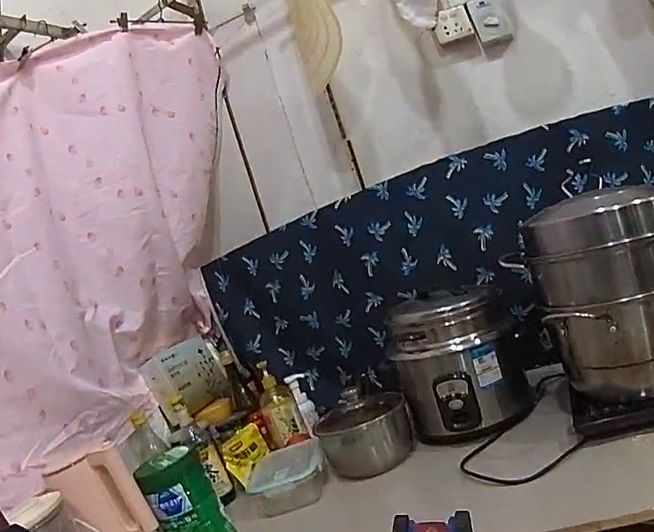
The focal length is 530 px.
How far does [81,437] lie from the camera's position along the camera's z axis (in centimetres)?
91.4

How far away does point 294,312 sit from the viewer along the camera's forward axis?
1335 mm

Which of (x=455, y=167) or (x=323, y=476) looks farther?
(x=455, y=167)

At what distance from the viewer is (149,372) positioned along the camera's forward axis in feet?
3.921

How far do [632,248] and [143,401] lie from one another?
103.5 cm

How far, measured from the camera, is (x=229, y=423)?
1110mm

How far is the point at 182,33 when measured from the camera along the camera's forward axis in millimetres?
1323

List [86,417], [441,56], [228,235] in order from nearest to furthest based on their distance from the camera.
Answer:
1. [86,417]
2. [441,56]
3. [228,235]

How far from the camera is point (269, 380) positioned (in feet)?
3.872

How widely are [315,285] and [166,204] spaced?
1.398 feet

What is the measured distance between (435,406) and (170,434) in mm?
634

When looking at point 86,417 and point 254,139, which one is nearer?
point 86,417

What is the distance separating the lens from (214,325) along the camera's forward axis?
1.426m

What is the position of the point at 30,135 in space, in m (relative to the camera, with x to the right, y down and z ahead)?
(-0.661, -0.325, 1.030)

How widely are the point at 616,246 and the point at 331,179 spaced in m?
0.795

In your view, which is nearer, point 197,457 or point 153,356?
point 197,457

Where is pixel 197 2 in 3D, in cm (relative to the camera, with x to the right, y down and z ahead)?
(-40.9, -79.7, 141.8)

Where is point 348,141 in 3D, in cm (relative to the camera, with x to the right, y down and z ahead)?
(4.5, -31.6, 132.6)

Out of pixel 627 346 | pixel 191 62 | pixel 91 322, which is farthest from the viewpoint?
pixel 191 62

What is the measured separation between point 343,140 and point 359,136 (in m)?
0.041

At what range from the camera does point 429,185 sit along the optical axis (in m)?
1.147

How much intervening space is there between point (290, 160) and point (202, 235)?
30.0 centimetres

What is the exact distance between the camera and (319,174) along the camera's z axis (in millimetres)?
1364
